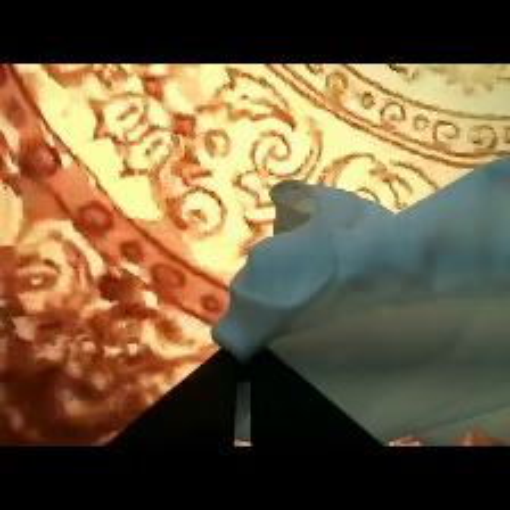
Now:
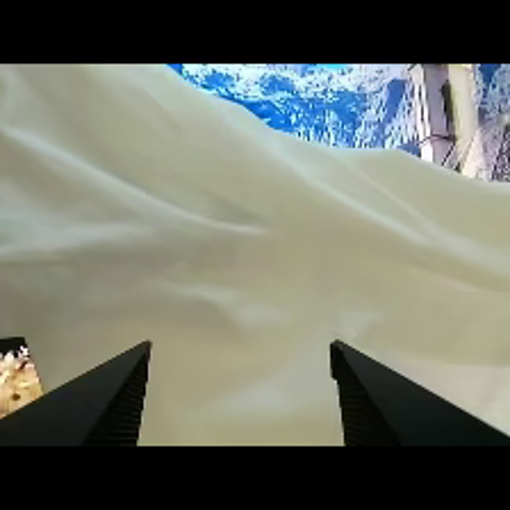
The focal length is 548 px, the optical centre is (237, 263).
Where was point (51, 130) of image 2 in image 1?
out of view
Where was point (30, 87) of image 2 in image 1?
out of view
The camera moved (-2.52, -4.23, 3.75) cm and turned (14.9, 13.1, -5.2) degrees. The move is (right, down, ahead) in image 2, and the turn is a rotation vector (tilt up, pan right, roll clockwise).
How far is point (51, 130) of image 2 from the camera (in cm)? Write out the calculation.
Match in image 1: out of view, so can't triangulate
Depth: about 31.7 cm
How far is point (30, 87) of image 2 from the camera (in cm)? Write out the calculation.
Match in image 1: out of view, so can't triangulate
Depth: about 31.9 cm
